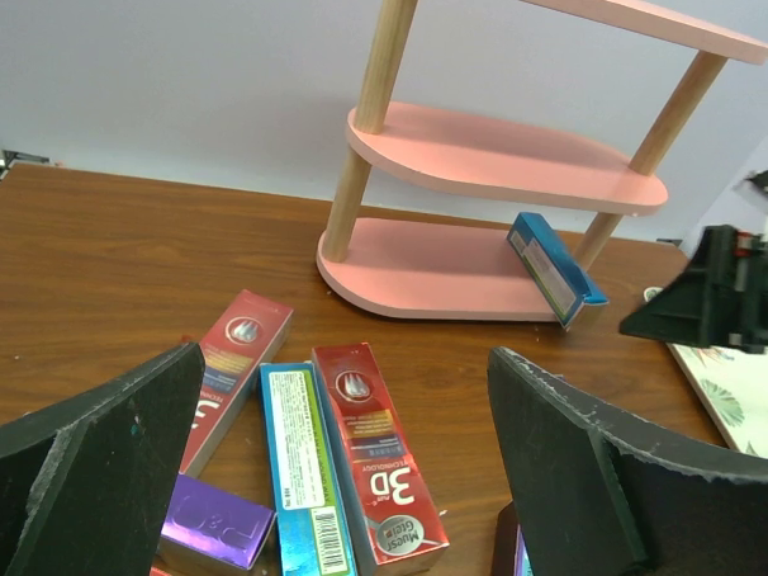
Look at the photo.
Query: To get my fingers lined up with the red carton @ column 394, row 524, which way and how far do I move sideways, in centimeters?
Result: 2.6 to the right
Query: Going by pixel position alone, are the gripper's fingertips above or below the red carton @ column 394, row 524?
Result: above
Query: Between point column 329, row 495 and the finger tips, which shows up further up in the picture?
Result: the finger tips
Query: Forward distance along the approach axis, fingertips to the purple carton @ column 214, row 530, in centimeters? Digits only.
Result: 0.6
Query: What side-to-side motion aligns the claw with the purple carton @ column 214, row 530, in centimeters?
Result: 9.0 to the left
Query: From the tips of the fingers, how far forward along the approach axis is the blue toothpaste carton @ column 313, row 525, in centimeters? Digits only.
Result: 1.6
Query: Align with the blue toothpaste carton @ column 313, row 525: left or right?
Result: left
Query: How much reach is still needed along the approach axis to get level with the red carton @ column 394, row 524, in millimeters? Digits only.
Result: 21
